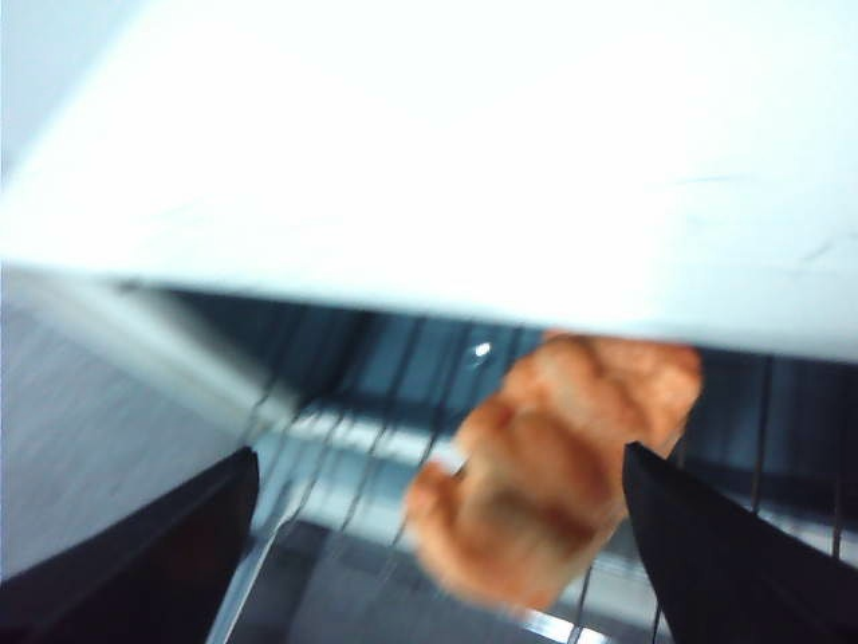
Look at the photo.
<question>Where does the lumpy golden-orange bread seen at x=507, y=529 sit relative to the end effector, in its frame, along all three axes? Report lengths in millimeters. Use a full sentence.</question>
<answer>In the end effector's own frame, reaching the lumpy golden-orange bread seen at x=507, y=529 takes a move of 18 mm right, 45 mm down and 34 mm forward.</answer>
